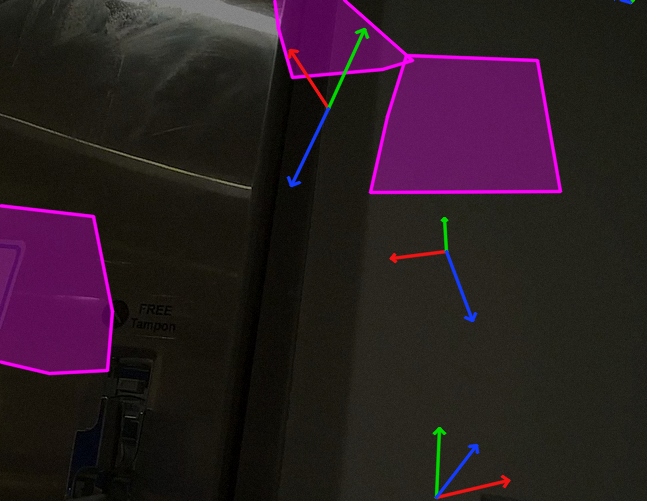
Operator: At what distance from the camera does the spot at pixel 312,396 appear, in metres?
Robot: 0.318
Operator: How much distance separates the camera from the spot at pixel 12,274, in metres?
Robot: 0.314
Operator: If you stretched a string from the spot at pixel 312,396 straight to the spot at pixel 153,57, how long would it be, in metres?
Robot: 0.238
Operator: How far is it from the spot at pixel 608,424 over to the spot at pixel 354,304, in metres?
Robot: 0.160
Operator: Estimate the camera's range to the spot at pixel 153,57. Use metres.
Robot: 0.366
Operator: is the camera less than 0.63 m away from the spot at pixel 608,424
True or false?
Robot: True
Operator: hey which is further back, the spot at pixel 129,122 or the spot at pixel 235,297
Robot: spot at pixel 129,122
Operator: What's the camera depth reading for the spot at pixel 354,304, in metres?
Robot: 0.339
